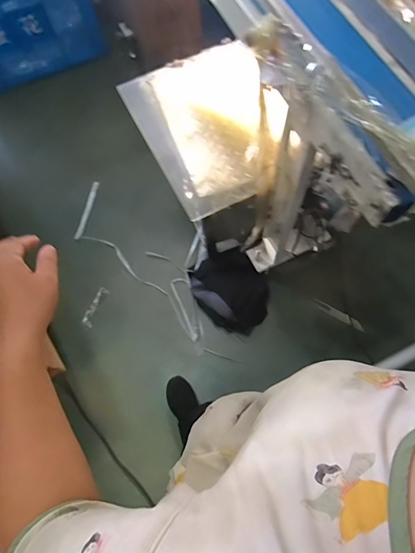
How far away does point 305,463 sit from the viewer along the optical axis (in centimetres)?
17.3

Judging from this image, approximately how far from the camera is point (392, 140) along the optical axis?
54.5cm

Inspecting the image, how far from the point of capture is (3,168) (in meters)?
1.751

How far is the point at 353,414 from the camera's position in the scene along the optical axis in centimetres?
21.2

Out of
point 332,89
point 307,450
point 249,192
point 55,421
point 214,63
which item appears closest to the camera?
point 307,450

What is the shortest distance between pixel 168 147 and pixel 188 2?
2.713 feet

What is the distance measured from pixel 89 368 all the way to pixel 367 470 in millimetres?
1317

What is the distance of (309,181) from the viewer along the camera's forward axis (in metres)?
0.963

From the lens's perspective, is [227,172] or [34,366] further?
[227,172]

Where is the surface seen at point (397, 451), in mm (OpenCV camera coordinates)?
(94, 87, 168)

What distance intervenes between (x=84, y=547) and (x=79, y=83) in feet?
7.514

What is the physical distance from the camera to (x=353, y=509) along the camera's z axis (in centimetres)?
14.3

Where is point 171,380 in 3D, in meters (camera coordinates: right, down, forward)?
(-0.129, 0.380, 1.300)

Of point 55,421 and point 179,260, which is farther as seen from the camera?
point 179,260

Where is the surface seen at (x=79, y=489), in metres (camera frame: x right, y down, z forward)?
(-0.105, 0.177, 0.296)

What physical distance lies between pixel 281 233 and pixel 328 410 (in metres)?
0.986

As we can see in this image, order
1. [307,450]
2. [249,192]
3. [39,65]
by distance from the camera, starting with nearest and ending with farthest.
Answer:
1. [307,450]
2. [249,192]
3. [39,65]

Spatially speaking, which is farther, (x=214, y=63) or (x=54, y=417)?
(x=214, y=63)

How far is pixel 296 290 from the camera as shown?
1391 millimetres

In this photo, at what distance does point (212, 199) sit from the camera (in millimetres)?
1063

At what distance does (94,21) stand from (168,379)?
177.4 centimetres

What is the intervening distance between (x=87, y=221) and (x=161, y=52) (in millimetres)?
882

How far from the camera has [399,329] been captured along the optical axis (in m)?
1.356
